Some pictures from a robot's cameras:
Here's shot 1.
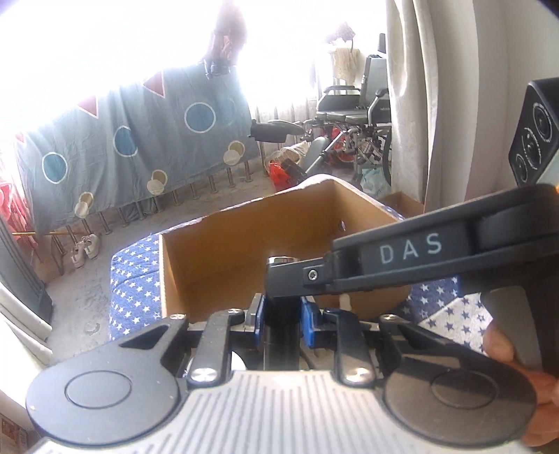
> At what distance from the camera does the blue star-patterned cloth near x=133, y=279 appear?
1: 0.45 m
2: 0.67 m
1
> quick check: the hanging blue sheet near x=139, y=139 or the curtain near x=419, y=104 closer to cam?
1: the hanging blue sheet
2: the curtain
2
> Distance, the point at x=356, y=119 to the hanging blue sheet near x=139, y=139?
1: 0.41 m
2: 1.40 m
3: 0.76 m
2
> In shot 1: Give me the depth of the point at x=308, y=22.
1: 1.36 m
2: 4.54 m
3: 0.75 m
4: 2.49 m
1
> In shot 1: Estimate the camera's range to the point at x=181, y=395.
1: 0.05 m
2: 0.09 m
1
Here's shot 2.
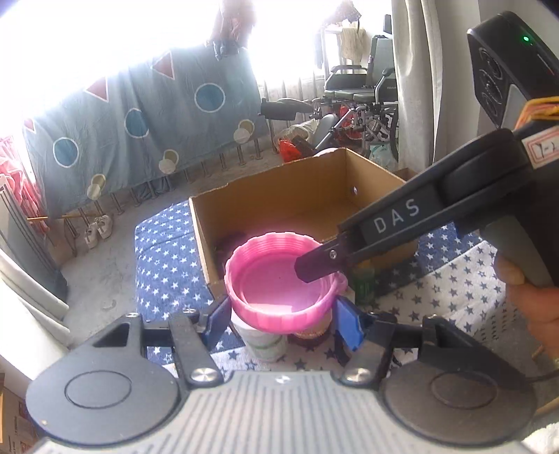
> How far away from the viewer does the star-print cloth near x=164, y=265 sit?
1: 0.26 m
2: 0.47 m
2
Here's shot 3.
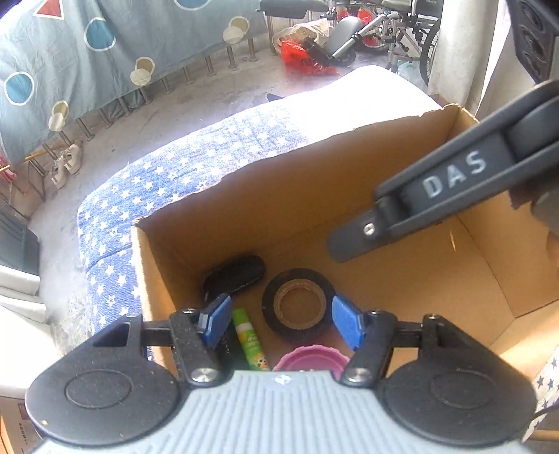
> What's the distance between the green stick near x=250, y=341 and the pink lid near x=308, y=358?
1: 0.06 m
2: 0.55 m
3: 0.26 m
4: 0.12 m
1
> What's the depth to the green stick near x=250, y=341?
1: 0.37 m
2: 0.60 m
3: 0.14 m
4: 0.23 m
4
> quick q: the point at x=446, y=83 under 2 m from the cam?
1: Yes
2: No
1
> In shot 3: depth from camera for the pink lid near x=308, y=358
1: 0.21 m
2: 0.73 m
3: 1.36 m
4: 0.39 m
1
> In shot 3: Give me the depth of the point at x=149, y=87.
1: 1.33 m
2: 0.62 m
1
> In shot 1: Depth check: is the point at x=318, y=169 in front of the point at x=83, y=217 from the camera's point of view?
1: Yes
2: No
1
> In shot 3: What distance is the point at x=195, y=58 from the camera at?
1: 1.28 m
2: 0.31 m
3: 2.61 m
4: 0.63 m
1
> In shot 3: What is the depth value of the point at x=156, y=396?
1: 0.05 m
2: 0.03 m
1
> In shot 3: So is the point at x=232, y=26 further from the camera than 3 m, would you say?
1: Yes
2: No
2
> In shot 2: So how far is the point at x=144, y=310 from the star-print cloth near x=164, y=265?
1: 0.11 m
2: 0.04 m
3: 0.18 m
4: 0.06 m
1
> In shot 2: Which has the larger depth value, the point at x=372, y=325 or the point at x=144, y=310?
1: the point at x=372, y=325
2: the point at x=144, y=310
2
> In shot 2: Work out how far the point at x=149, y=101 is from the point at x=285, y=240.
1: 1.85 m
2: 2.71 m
1
